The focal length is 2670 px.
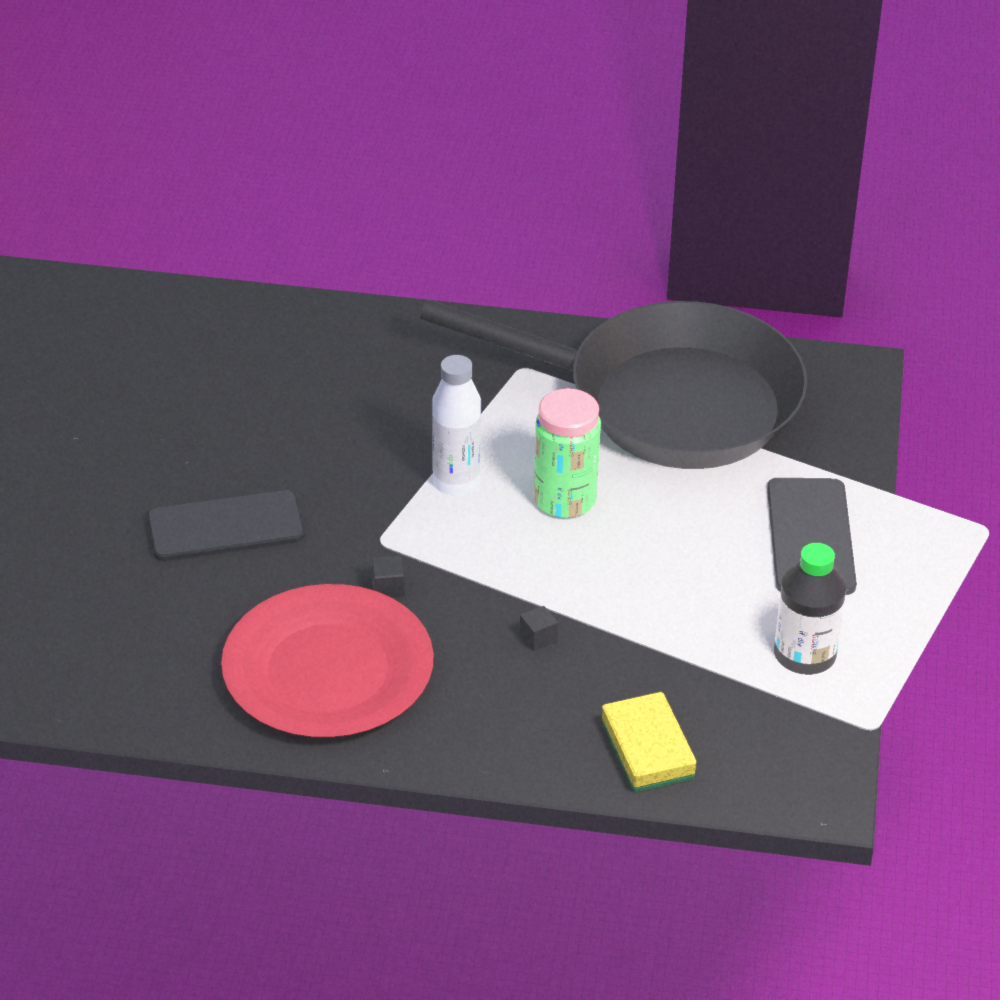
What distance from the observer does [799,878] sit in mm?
3327

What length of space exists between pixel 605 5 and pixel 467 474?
2.336m

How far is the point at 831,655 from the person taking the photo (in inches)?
97.57

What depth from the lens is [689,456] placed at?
2.658m

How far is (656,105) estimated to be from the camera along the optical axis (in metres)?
4.570

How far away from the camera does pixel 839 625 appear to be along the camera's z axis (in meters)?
2.460

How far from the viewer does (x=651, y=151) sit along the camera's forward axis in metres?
4.470

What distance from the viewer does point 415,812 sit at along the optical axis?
339.8cm

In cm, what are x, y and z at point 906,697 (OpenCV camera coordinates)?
(54.2, 26.3, 355.6)

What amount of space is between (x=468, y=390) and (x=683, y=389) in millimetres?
295

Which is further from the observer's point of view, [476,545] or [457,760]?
[476,545]

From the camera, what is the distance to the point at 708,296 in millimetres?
4155

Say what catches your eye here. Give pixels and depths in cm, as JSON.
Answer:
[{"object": "sponge", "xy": [648, 742], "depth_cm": 238.9}]

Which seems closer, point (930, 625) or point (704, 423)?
point (930, 625)

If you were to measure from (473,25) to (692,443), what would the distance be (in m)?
2.193

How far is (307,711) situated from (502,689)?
18.2cm

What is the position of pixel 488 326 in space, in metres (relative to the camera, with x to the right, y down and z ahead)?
(-0.012, -0.180, 2.759)

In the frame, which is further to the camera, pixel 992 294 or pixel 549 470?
pixel 992 294
